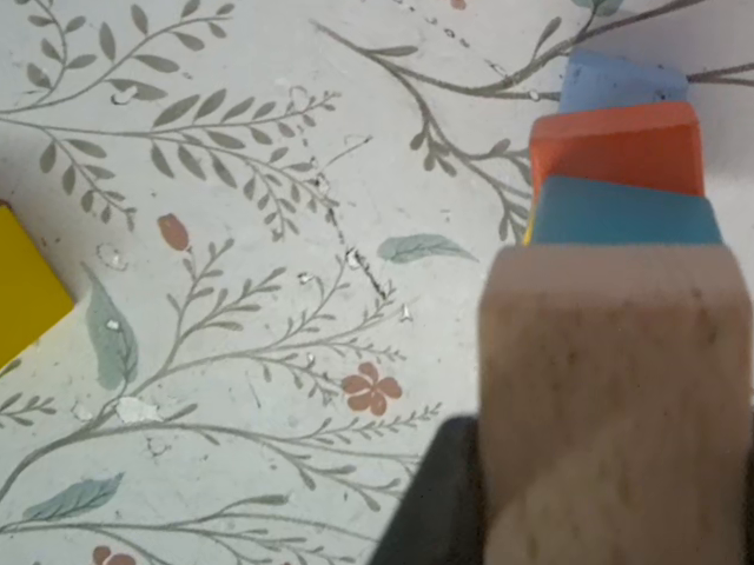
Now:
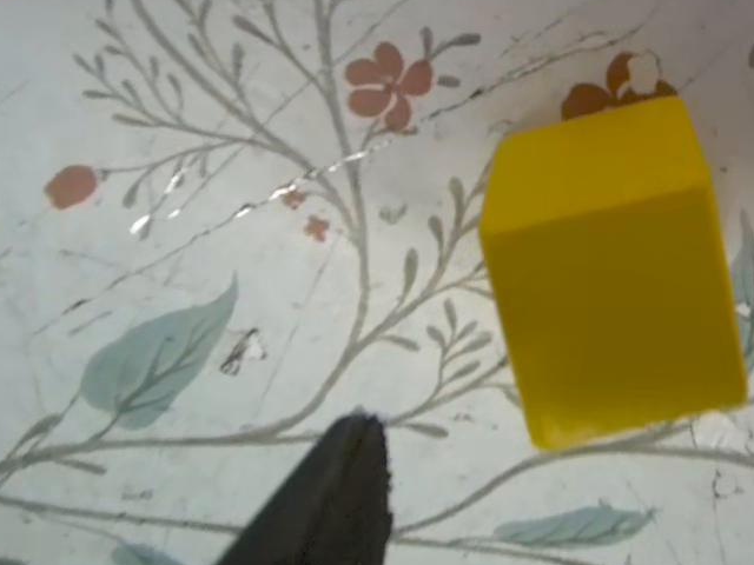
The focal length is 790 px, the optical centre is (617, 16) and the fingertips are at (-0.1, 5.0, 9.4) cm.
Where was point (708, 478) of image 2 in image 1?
[143, 443]
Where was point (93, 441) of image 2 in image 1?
out of view
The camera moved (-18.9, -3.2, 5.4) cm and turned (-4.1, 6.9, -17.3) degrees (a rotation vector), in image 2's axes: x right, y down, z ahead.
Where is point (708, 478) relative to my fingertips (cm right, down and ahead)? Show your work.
Same point in image 1: (143, 443)
Lens distortion: small
Without the rotation = (143, 443) rotated by (4.1, -6.9, 17.3) degrees = (-87, 227)
Parallax in x = -87 - 708 = -795 px
Pixels from centre = -87 - 617 = -704 px
Depth = (focal length · move right - pixels from centre · move ahead) / parallax = (790 · (-18.9) - (-704) · 5.4) / (-795) = (-14931 - (-3801.6)) / (-795) = -11129.4 / (-795) = 14.0 cm
Right of the camera ≈ 1.6 cm
Down from the camera ≈ 7.7 cm
From the fingertips = (right, down, depth) - fingertips = (1.6, 7.7, 14.0) - (-0.1, 5.0, 9.4) = (1.7, 2.7, 4.6) cm
Between the fingers? no
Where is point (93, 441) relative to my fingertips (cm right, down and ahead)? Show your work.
Same point in image 1: out of view, so can't triangulate
Depth ≈ 13.0 cm
Right of the camera ≈ -8.7 cm
Down from the camera ≈ 6.6 cm
From the fingertips = (right, down, depth) - fingertips = (-8.7, 6.6, 13.0) - (-0.1, 5.0, 9.4) = (-8.6, 1.6, 3.6) cm
Between the fingers? no
